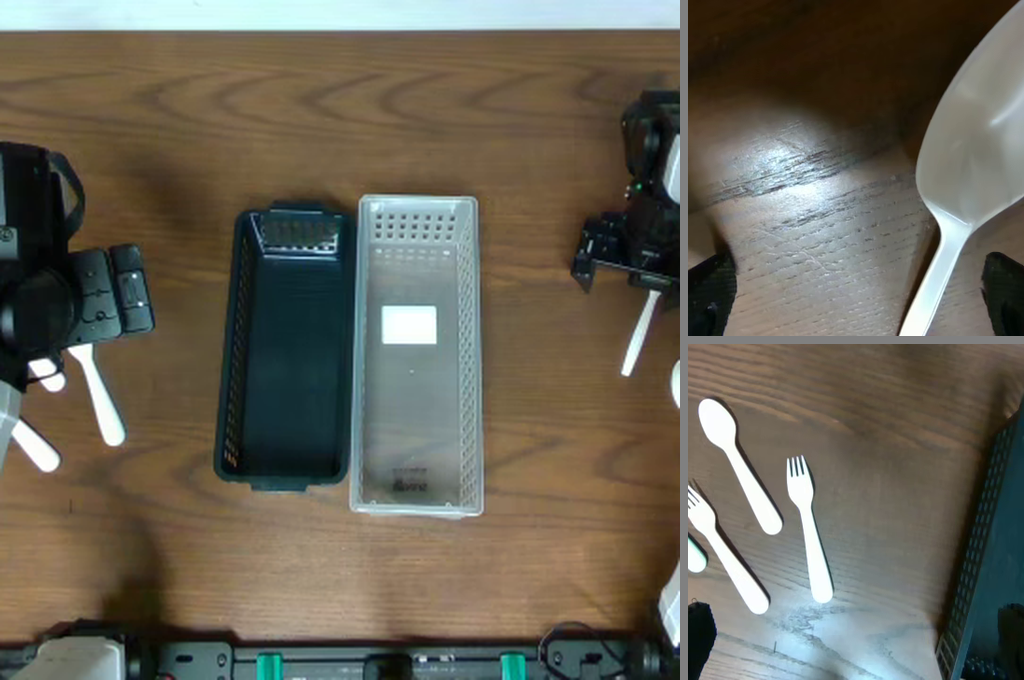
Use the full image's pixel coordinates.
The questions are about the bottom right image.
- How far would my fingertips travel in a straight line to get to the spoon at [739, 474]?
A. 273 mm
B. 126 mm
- A. 273 mm
